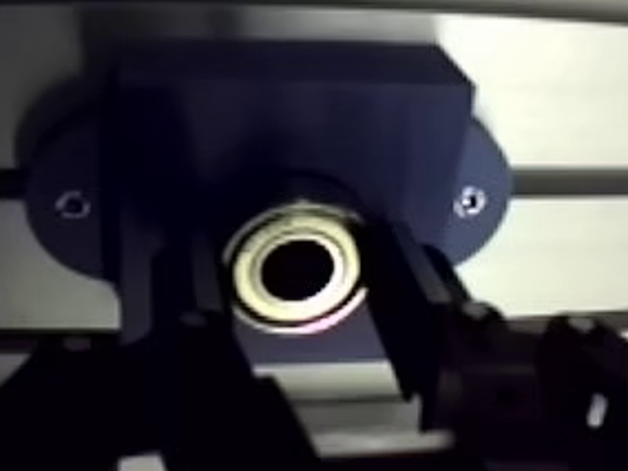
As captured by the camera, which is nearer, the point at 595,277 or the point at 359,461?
the point at 359,461

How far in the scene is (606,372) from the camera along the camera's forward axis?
0.130 m

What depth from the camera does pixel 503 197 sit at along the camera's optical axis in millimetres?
211

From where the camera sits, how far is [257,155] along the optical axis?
0.575ft

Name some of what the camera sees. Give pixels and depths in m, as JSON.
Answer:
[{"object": "dark blue housing", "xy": [288, 116], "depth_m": 0.172}, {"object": "silver bearing", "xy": [304, 224], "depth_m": 0.176}]

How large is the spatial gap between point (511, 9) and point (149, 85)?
0.302 feet

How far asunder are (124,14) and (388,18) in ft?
0.195

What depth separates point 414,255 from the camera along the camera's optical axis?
165mm

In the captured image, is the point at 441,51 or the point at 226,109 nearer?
the point at 226,109

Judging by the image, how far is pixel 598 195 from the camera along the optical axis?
0.231 meters

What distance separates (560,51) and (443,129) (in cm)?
4.8

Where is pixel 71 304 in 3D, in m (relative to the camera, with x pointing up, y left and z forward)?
(-0.018, 0.063, 0.217)

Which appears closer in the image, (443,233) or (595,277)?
(443,233)

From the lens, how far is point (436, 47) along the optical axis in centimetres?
19.1

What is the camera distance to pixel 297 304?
18.4 centimetres

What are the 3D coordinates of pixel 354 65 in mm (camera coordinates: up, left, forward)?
(36, -9, 179)

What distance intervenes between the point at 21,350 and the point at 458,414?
0.149 m

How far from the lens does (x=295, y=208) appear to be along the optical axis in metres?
0.175
